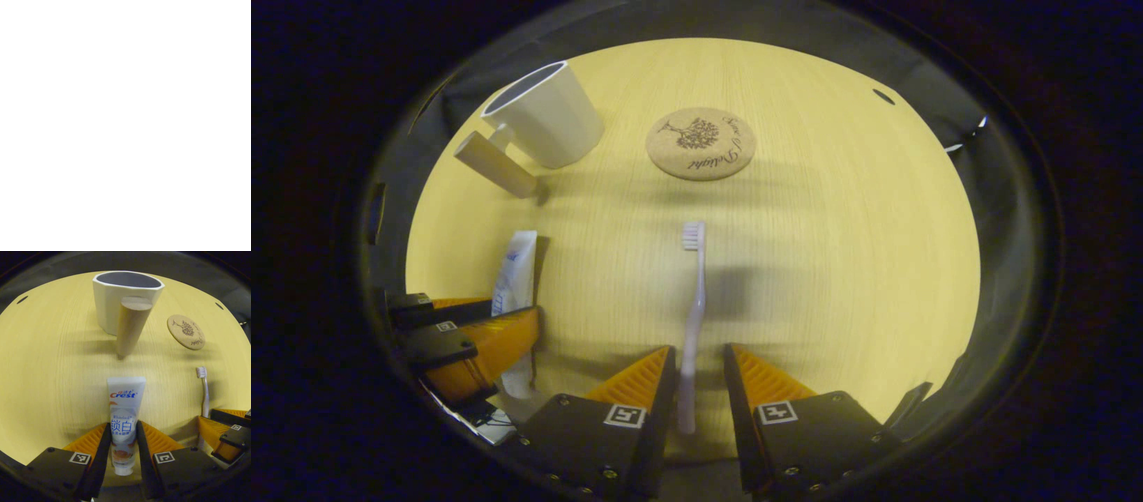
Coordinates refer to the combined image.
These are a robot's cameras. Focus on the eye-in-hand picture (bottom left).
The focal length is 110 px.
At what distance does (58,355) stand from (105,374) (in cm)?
8.5

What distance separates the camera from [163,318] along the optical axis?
191 mm

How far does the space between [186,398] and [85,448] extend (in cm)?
16.1

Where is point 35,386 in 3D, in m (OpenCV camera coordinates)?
(-0.144, 0.017, 0.136)

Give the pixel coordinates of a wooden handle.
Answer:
(132, 326)

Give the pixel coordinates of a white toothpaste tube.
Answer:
(125, 408)

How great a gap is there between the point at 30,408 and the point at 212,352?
0.380 metres

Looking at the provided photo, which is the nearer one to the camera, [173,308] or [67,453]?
[67,453]

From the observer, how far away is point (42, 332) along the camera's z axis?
156 millimetres

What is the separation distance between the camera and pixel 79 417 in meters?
0.133

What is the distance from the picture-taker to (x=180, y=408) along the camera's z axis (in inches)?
6.04

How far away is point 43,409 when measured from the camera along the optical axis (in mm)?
128

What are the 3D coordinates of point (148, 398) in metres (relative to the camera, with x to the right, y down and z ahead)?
(0.033, 0.036, 0.151)

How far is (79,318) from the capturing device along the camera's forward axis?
0.555ft

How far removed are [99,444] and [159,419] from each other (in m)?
0.097

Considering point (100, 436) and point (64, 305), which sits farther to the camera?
point (64, 305)

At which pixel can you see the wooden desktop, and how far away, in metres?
[39, 373], 0.142 metres

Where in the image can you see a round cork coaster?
(186, 332)

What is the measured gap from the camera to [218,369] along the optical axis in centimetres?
18.5

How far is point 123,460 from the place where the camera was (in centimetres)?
10.1

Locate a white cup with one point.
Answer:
(107, 307)

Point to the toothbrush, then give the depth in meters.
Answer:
[206, 390], 0.159 meters

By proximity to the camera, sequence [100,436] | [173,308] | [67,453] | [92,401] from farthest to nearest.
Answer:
[173,308] > [92,401] > [100,436] > [67,453]
